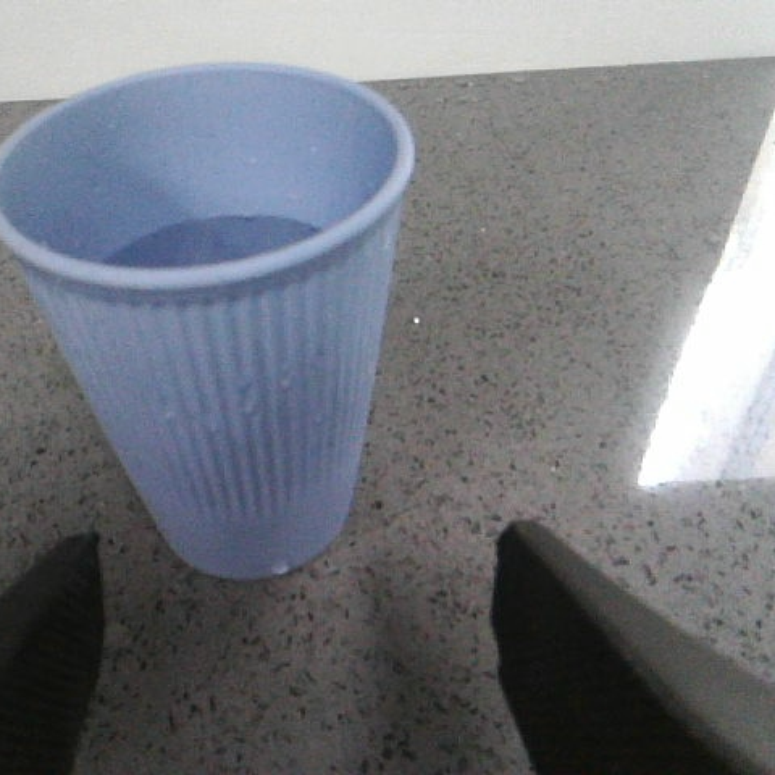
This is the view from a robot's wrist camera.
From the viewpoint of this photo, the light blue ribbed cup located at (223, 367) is 142 mm away.
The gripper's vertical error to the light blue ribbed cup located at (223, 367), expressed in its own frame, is 22 mm up.
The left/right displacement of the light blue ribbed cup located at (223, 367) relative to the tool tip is 14 mm left.
